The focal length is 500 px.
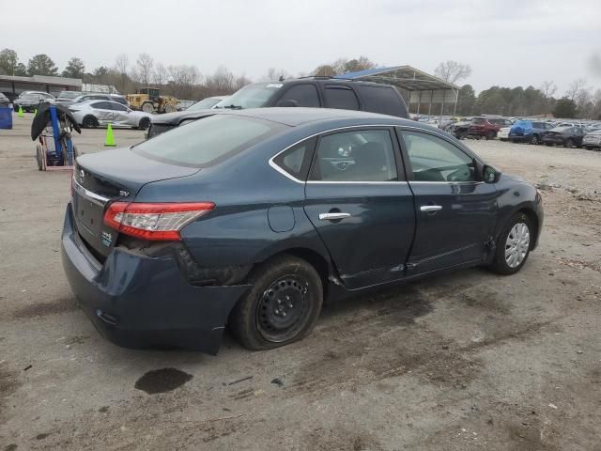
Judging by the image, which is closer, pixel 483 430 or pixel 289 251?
pixel 483 430

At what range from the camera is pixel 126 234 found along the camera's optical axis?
2.83 meters

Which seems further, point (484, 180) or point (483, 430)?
point (484, 180)

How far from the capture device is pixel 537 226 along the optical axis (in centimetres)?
535

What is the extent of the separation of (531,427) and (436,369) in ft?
2.26

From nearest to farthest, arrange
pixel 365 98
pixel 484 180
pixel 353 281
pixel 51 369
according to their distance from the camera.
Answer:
pixel 51 369
pixel 353 281
pixel 484 180
pixel 365 98

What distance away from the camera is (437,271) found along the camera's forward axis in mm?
4363

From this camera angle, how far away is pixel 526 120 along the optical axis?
33.3 metres

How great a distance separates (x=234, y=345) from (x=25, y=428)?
1341mm

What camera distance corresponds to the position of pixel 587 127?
32.4 metres

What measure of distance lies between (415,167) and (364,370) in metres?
1.71

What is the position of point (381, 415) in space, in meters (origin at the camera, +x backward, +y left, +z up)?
(-2.84, -0.46, -1.09)

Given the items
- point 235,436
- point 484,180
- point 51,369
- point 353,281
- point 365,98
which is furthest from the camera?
point 365,98

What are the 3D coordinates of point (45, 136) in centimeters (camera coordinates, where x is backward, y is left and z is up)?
(-1016, 521, 181)

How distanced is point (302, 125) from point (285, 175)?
492 mm

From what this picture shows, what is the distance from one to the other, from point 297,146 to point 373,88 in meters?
6.03

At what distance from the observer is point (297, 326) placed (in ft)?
11.6

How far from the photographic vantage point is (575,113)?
76.9 meters

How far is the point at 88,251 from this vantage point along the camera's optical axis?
3.27 m

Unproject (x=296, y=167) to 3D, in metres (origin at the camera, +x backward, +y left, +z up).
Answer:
(-3.36, 0.03, 0.39)

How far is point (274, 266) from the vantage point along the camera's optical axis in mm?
3207

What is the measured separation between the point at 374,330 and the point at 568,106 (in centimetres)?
8549
